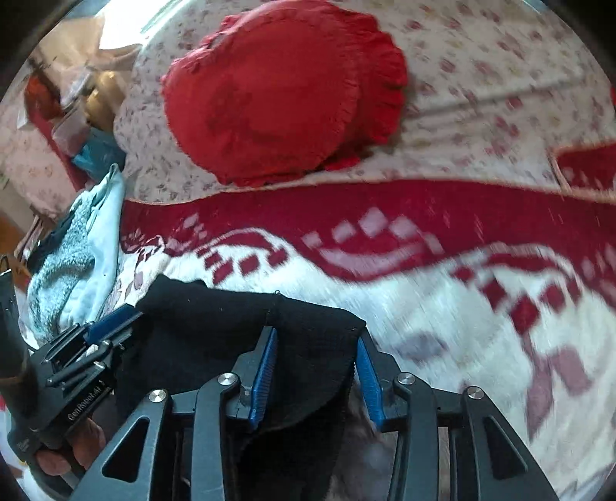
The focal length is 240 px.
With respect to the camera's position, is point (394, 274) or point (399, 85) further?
point (399, 85)

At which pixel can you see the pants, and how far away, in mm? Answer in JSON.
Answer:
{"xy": [239, 328], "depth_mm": 141}

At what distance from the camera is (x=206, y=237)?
0.287m

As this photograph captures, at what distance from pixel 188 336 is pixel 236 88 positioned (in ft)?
1.036

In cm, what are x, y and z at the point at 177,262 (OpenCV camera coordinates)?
(-17.7, -1.5, 28.5)

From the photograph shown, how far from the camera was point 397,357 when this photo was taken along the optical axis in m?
0.134

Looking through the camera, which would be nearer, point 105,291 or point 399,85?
point 399,85

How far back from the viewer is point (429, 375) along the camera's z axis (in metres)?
0.120

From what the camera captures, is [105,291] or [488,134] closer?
[488,134]

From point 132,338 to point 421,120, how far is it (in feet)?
1.447

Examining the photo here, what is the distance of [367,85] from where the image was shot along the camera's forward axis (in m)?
0.225

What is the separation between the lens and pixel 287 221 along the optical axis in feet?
0.808

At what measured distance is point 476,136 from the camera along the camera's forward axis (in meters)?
0.251

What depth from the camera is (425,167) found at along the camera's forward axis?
0.284 m

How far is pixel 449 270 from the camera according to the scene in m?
0.152

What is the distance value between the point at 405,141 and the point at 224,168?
31.1 centimetres

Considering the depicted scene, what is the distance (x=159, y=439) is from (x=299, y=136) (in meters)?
0.345

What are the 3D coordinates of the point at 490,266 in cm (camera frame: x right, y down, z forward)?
(13.6, -0.5, 14.0)
